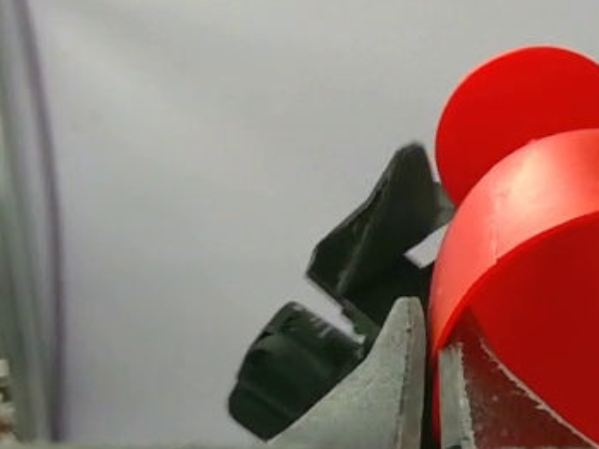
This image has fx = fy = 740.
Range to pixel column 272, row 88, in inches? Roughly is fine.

30 in

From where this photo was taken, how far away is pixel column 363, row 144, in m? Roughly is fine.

0.73 m

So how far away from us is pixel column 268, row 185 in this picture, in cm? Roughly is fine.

76 cm

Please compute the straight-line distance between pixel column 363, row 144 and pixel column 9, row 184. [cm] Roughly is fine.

35 cm

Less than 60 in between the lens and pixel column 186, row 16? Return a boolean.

true

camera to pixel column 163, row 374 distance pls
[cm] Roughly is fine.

79 cm

